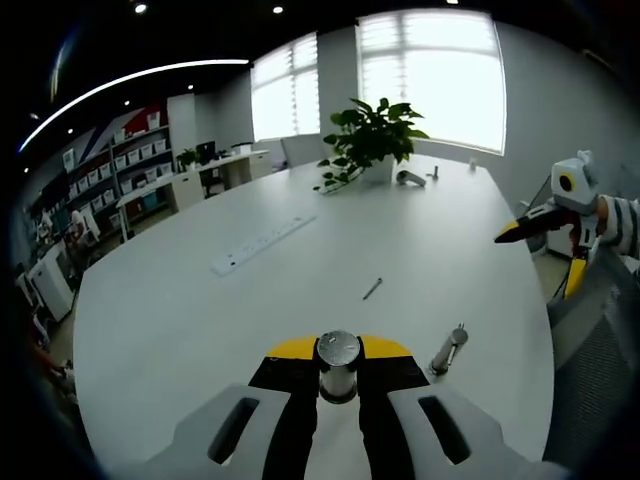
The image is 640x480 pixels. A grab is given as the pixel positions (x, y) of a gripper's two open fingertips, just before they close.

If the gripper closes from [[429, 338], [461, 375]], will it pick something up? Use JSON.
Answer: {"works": true}

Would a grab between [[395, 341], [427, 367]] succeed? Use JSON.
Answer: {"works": false, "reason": "misses"}

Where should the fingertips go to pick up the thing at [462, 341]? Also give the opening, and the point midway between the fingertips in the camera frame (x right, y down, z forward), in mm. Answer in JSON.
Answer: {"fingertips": [[430, 345], [458, 368]], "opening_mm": 41, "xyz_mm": [112, 114, 172]}

